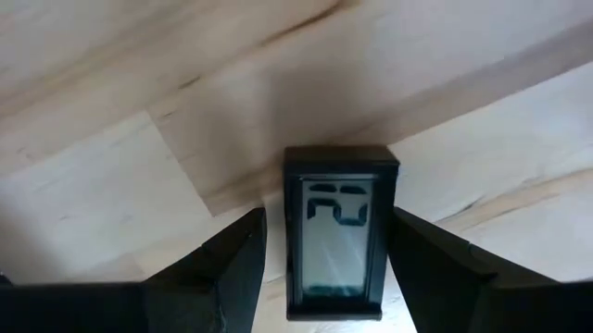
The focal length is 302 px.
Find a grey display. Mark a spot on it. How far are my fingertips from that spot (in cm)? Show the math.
Where the fingertips would meet: pixel (330, 218), depth ≈ 10.9 cm
Grey display: pixel (340, 230), depth ≈ 10.0 cm
Ahead = object depth − fingertip depth = 10.0 − 10.9 = -0.9 cm
Right of the fingertips ≈ 0.2 cm
Down from the fingertips ≈ 0.2 cm
Straight-line distance = √(ahead² + right² + down²) = √((-0.9)² + 0.2² + 0.2²) = 0.9 cm
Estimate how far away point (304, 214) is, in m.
0.097
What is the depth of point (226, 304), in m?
0.064
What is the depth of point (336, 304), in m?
0.109
